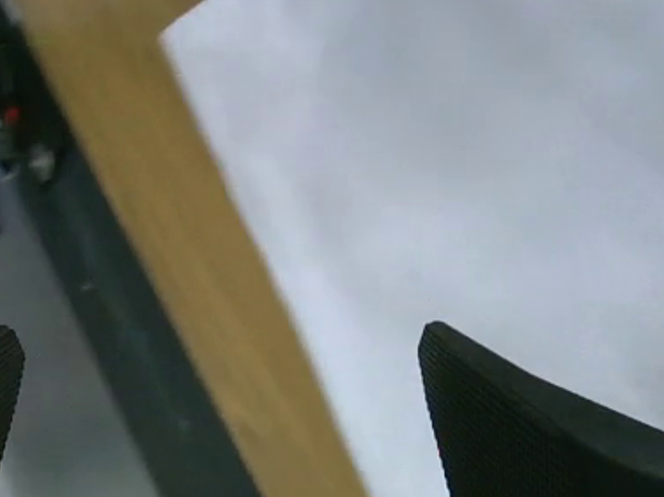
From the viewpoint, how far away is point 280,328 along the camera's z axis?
354 mm

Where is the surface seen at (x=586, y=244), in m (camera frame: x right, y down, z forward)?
(0.080, -0.001, 0.233)

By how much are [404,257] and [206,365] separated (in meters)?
0.177

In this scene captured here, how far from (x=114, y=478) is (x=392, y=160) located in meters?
0.404

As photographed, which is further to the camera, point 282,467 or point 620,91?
point 282,467

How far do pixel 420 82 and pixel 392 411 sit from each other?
5.16 inches

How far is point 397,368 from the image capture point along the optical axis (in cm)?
29.1

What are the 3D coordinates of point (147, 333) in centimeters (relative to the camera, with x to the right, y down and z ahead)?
(-12.2, 5.6, 45.3)

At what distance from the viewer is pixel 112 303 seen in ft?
1.580

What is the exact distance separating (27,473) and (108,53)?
521mm

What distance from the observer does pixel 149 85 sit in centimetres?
38.6

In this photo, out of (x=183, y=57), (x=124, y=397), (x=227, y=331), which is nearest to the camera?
(x=183, y=57)

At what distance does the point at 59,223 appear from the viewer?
51.5cm

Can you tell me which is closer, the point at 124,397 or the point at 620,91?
the point at 620,91

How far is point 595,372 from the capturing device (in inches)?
9.50

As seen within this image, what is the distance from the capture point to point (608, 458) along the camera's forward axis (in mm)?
82

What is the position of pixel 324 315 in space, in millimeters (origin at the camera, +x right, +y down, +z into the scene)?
(-4, 29, 302)

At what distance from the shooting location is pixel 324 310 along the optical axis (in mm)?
302

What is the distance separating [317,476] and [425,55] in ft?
0.711

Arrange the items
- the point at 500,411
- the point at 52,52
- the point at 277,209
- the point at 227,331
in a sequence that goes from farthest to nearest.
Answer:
the point at 52,52 → the point at 227,331 → the point at 277,209 → the point at 500,411

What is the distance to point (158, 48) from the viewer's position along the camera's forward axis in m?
0.370

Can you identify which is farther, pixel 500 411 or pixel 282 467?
pixel 282 467

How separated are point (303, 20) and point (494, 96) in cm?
9.5
